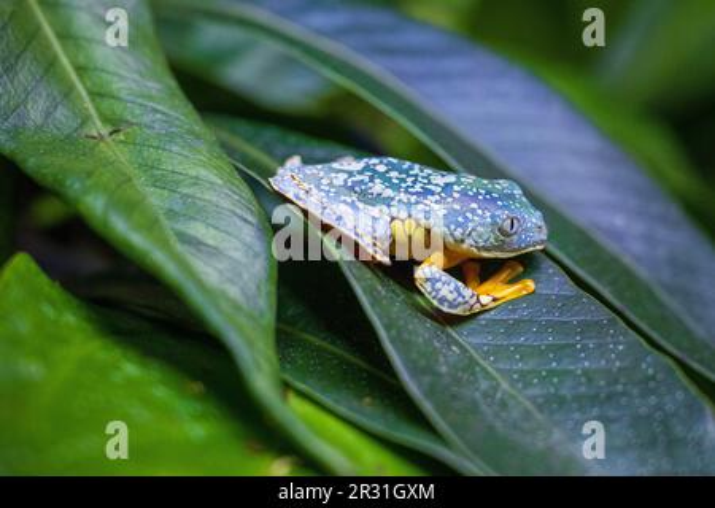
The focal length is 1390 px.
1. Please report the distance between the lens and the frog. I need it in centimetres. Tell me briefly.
28.9 cm.
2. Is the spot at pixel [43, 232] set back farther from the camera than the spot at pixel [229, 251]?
yes
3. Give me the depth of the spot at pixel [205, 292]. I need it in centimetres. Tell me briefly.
Approximately 22.4 cm.
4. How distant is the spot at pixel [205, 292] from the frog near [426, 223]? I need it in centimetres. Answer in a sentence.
It comes to 7.7 cm.
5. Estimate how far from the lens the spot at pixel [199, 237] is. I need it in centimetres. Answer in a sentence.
I'd estimate 23.9 cm.
